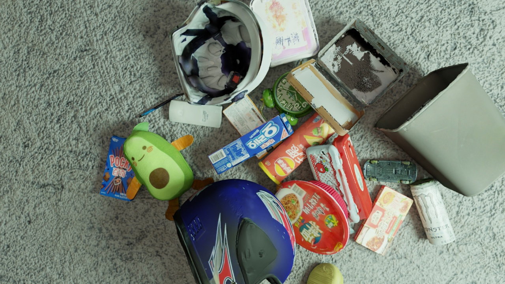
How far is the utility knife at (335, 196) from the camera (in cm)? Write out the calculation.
Opposite edges: (312, 180), (354, 232)
Physical size across the view ~ 16.5 cm
Apparent size = sqrt((354 - 312)**2 + (232 - 180)**2) = 67 px
Focal length ~ 360 px
Depth = focal length * physical size / apparent size = 360 * 16.5 / 67 = 88.7 cm
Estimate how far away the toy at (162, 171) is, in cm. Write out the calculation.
Opposite edges: (141, 122), (172, 220)
Physical size across the view ~ 25.3 cm
Apparent size = sqrt((172 - 141)**2 + (220 - 122)**2) = 103 px
Depth = focal length * physical size / apparent size = 360 * 25.3 / 103 = 88.4 cm
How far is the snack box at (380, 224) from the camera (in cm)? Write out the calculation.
Opposite edges: (398, 192), (368, 248)
Physical size across the view ~ 15.3 cm
Apparent size = sqrt((398 - 368)**2 + (248 - 192)**2) = 64 px
Depth = focal length * physical size / apparent size = 360 * 15.3 / 64 = 86.1 cm
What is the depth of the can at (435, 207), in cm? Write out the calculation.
Opposite edges: (420, 179), (444, 244)
Physical size across the view ~ 16.0 cm
Apparent size = sqrt((444 - 420)**2 + (244 - 179)**2) = 69 px
Depth = focal length * physical size / apparent size = 360 * 16.0 / 69 = 83.5 cm
